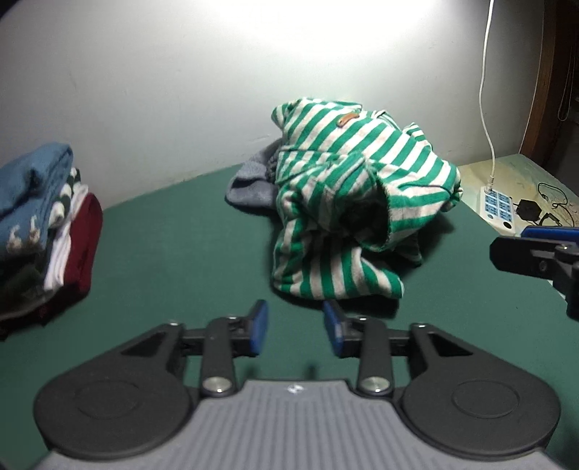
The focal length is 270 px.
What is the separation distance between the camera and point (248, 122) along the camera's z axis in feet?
1.400

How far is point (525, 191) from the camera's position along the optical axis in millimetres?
596

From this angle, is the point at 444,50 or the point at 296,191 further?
the point at 444,50

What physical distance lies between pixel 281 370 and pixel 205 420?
158 mm

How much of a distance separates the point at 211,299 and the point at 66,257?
0.639ft

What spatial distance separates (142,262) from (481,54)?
1.023 metres

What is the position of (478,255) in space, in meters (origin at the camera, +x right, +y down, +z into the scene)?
(0.218, 0.016, 0.269)

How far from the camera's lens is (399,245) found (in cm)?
26.2

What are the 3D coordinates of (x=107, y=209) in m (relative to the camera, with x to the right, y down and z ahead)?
(-0.316, -0.053, 0.364)

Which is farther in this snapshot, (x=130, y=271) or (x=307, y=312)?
(x=130, y=271)

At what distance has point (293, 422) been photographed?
0.159 ft

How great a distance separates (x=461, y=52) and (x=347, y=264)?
76.7 centimetres

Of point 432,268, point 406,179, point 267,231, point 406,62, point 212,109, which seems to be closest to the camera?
point 406,179

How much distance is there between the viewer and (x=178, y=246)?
0.970 ft

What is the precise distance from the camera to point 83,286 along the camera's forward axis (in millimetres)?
240

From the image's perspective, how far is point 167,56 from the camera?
29.1 centimetres

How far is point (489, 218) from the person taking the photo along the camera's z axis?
45.9cm

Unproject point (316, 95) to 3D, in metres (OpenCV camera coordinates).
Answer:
(0.036, -0.273, 0.449)

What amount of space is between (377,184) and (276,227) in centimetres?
14.2

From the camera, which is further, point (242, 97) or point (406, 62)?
point (406, 62)

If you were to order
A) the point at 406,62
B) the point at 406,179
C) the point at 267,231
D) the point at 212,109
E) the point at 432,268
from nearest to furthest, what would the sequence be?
the point at 406,179 < the point at 432,268 < the point at 267,231 < the point at 212,109 < the point at 406,62

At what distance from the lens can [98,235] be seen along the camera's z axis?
31.7 centimetres

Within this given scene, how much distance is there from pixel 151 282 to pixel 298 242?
0.547ft
